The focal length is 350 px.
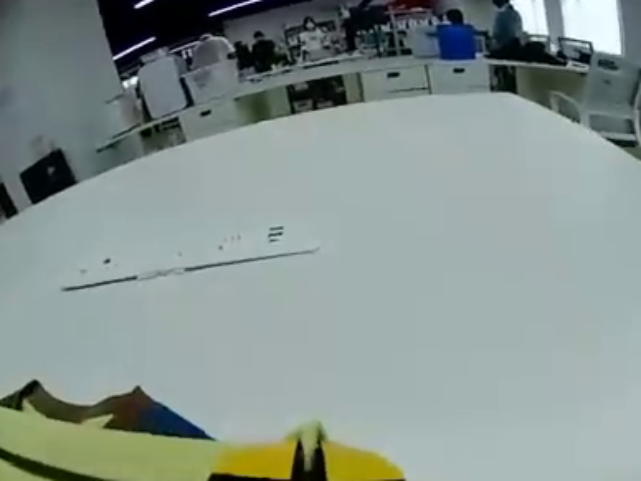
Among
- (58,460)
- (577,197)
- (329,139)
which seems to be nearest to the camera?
(58,460)

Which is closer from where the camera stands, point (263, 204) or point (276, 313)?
point (276, 313)

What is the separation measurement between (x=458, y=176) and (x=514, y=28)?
4.435 metres

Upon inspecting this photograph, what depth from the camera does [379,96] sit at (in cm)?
189.8

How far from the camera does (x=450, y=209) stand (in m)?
0.282

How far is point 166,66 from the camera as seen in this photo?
183.3cm

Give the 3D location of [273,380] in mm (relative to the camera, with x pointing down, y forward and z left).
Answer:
(71, 166, 24)

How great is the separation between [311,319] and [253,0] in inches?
248.69

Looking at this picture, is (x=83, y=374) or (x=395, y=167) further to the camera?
(x=395, y=167)

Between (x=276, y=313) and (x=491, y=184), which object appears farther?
(x=491, y=184)

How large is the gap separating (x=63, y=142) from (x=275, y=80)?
1633 mm

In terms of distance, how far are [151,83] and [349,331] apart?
7.402 ft

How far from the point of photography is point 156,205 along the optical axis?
45.6 cm

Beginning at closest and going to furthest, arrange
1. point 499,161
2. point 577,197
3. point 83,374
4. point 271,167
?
point 83,374, point 577,197, point 499,161, point 271,167

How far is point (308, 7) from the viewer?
5040 mm

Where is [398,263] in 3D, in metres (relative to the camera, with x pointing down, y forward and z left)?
(0.015, 0.230, -0.053)

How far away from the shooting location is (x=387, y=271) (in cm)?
22.6

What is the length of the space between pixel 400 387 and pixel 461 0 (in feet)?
20.270

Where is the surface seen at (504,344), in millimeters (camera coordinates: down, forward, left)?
(51, 155, -95)

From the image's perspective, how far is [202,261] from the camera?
0.286 meters

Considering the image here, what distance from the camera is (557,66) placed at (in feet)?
5.309

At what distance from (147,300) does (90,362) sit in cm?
7.2

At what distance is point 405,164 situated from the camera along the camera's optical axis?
1.274ft
